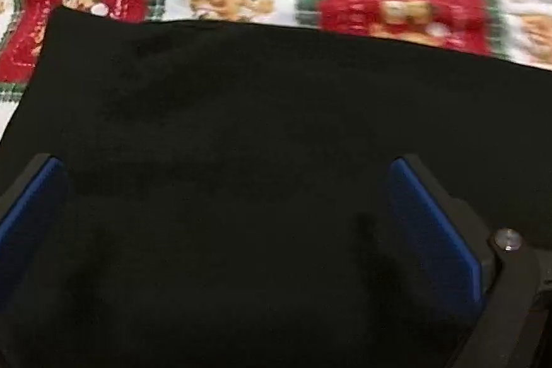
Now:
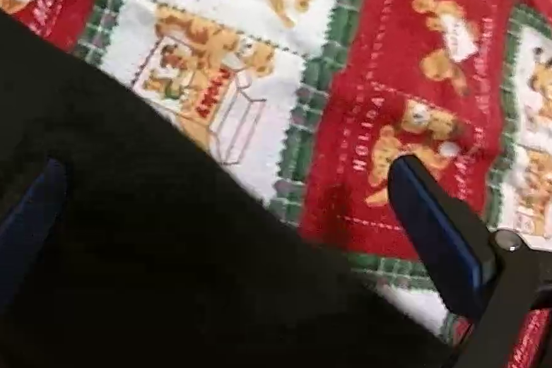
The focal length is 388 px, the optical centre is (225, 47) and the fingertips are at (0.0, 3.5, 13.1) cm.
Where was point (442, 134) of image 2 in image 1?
[422, 16]
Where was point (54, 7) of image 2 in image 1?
[122, 14]
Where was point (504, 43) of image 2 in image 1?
out of view
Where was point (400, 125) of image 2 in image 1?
[384, 21]
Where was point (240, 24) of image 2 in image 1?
out of view
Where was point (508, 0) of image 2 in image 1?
out of view
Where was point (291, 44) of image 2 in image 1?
out of view
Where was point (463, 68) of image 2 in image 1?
out of view
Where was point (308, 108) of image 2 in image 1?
[307, 25]
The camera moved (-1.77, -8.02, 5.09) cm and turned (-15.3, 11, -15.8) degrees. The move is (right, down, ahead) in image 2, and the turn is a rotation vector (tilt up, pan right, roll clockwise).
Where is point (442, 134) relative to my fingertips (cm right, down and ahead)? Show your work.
Same point in image 1: (422, 16)
Lens distortion: significant, but it mostly cancels in the depth
Without the rotation = (422, 16) rotated by (15.3, -11, 15.8) degrees = (357, -41)
Disparity in y = -41 − 134 = -175 px
Pixels from centre = -41 − 47 = -88 px
Depth = (focal length × move down − pixels from centre × move ahead) / disparity = (388 × (-8.02) − (-88) × 5.09) / (-175) = (-3111.76 − (-447.92)) / (-175) = -2663.84 / (-175) = 15.2 cm
Right of the camera ≈ 9.8 cm
Down from the camera ≈ 3.9 cm
Offset = (right, down, depth) − fingertips = (9.8, 3.9, 15.2) − (0.0, 3.5, 13.1) = (9.8, 0.4, 2.1) cm
Would closing now pinch that exact spot? no
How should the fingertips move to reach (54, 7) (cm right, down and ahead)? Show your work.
Same point in image 1: (122, 14)
Lens distortion: significant, but it mostly cancels in the depth
Without the rotation = (122, 14) rotated by (15.3, -11, 15.8) degrees = (57, -144)
Disparity in y = -144 − 7 = -151 px
Pixels from centre = -144 − 47 = -191 px
Depth = (focal length × move down − pixels from centre × move ahead) / disparity = (388 × (-8.02) − (-191) × 5.09) / (-151) = (-3111.76 − (-972.19)) / (-151) = -2139.57 / (-151) = 14.2 cm
Right of the camera ≈ -6.7 cm
Down from the camera ≈ -1.6 cm
Offset = (right, down, depth) − fingertips = (-6.7, -1.6, 14.2) − (0.0, 3.5, 13.1) = (-6.7, -5.1, 1.1) cm
Would closing now pinch that exact spot? no
